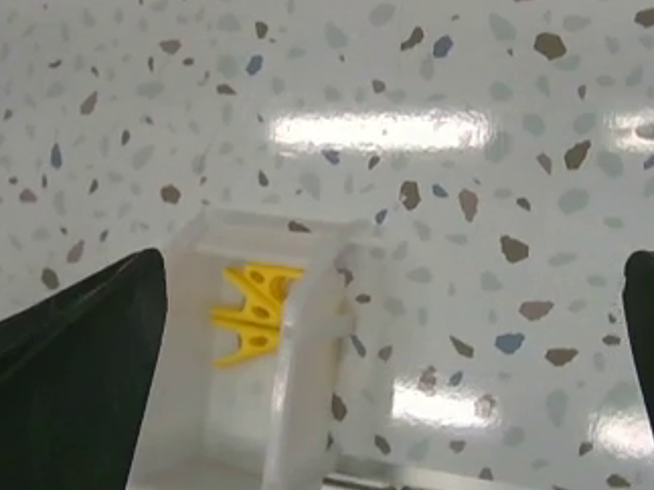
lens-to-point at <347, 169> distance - 54.3 centimetres
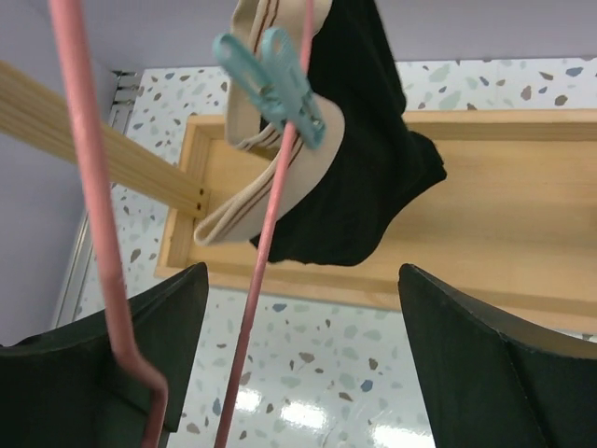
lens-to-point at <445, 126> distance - 44.3 centimetres
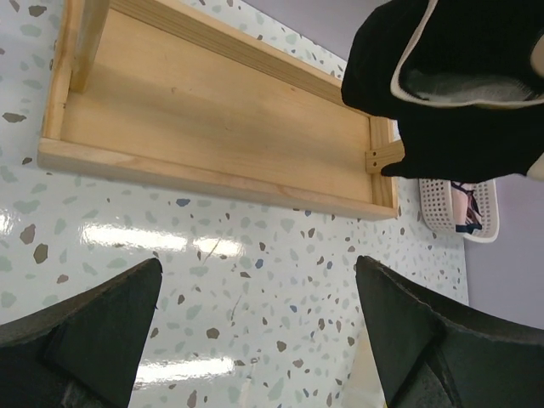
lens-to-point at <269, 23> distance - 59.2 centimetres
